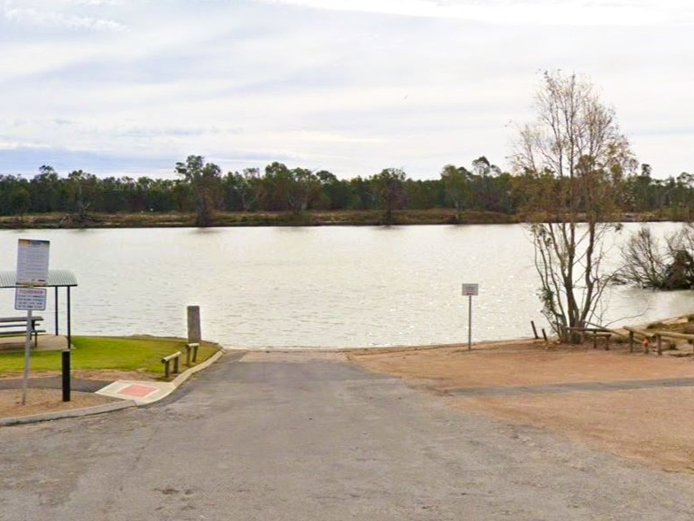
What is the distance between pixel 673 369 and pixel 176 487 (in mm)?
14904

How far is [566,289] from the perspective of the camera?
32.1 metres

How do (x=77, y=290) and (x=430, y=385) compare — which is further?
(x=77, y=290)

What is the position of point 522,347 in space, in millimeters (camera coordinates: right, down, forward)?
(6086, 3014, 31194)

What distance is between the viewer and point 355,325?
41.9 meters

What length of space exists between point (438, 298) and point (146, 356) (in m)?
33.4

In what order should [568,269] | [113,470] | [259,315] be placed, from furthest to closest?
[259,315]
[568,269]
[113,470]

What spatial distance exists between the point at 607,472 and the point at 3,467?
6.72 meters

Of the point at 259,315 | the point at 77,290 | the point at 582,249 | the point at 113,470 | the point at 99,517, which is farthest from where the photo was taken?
the point at 582,249

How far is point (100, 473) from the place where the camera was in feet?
32.2

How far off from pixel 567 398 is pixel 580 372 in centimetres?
522

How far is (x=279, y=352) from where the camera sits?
28671 millimetres

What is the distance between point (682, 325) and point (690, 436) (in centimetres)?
2229

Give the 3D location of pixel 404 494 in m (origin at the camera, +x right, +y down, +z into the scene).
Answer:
(0.57, 2.30, 8.82)

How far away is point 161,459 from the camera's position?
34.4ft

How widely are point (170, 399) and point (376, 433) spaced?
5.02 metres

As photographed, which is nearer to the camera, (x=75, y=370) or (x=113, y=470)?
(x=113, y=470)

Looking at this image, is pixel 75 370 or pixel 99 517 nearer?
pixel 99 517

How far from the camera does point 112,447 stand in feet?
37.1

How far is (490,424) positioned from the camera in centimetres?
1301

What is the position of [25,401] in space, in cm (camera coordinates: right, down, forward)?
(-517, 226, 1450)

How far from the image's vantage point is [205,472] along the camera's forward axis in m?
9.82

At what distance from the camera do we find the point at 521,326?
41.4 m
